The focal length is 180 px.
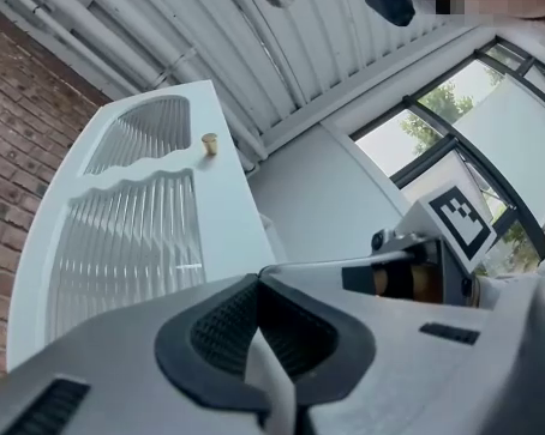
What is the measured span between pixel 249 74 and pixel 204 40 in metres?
0.457

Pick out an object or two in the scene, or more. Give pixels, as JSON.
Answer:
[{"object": "small brass knob", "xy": [211, 142]}, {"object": "cabinet door", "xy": [132, 234]}]

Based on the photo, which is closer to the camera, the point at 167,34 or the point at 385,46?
the point at 167,34

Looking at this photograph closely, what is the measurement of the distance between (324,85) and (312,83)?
0.149 metres

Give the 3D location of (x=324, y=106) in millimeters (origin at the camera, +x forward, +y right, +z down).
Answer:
(1529, 527, -1068)

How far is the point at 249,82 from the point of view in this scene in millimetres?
1264

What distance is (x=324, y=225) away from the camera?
1.337 m

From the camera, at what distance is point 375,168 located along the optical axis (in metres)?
1.276

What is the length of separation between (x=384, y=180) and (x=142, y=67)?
5.614 ft

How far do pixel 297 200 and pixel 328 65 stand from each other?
1.343 metres

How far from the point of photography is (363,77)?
4.611ft

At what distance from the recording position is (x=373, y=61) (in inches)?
54.59

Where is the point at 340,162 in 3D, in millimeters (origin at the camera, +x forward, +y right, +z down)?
(1436, 577, -453)

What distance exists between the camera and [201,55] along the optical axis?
940mm

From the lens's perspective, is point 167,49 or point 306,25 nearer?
point 167,49

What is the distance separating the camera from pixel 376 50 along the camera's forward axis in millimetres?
1282

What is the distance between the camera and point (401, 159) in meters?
1.521

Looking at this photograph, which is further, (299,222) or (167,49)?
(299,222)
